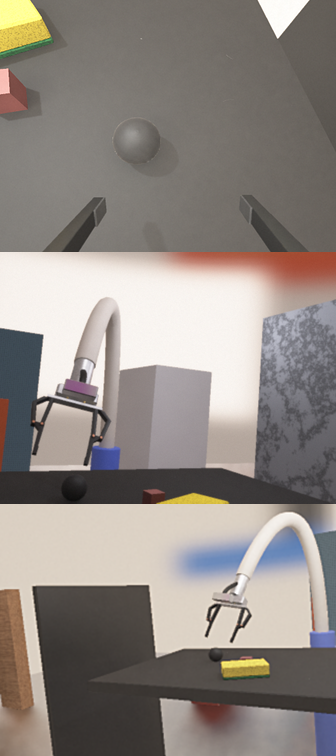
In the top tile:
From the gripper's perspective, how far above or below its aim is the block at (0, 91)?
up 0.072 metres
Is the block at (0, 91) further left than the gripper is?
yep
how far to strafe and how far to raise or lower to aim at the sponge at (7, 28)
left 0.159 metres; up 0.134 metres
